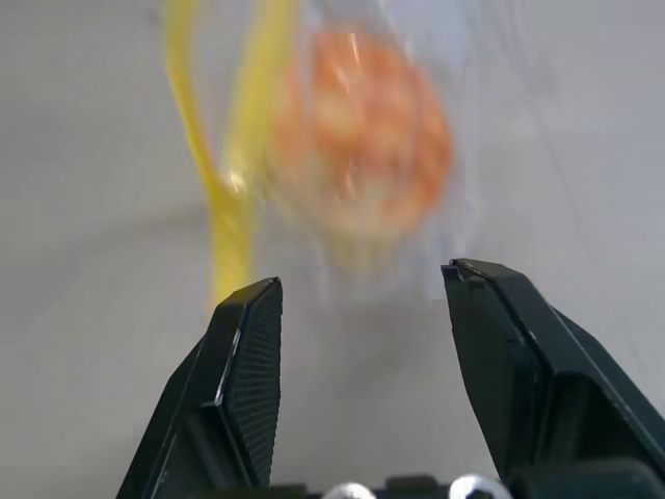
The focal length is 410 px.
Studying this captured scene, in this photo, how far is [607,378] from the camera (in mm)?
60

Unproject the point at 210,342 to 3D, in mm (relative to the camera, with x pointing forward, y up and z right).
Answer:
(70, -16, -20)

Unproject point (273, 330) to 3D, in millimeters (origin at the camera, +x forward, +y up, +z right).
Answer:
(90, -18, -12)

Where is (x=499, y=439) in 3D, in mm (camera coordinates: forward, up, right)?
(72, -34, 30)

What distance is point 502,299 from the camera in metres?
0.072

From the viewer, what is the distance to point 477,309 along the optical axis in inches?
3.10

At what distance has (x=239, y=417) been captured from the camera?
0.064 m

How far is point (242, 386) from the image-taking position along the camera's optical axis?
6.7 centimetres

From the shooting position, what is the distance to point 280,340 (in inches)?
3.74

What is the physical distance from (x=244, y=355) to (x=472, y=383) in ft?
0.155

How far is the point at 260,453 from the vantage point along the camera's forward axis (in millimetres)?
72

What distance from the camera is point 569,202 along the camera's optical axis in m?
0.198

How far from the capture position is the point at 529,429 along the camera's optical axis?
0.214 ft

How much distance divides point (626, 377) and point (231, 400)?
6.0 cm

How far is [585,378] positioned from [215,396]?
55 millimetres
